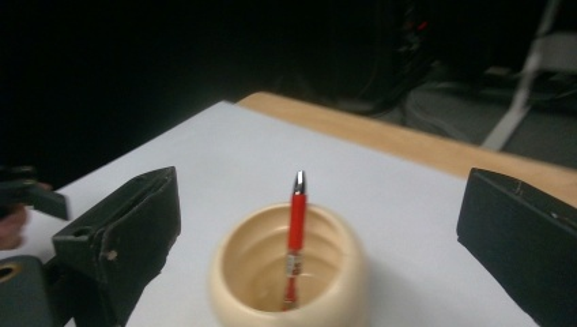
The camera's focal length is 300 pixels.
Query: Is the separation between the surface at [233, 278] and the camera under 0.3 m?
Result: yes
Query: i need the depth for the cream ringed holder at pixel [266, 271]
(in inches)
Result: around 9.8 in
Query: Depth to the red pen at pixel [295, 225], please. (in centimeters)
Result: around 20.3 cm
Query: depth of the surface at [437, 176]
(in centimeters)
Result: around 35.3 cm
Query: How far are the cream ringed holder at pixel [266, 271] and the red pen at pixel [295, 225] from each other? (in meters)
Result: around 0.072 m
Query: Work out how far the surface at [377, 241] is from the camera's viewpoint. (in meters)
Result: around 0.295 m
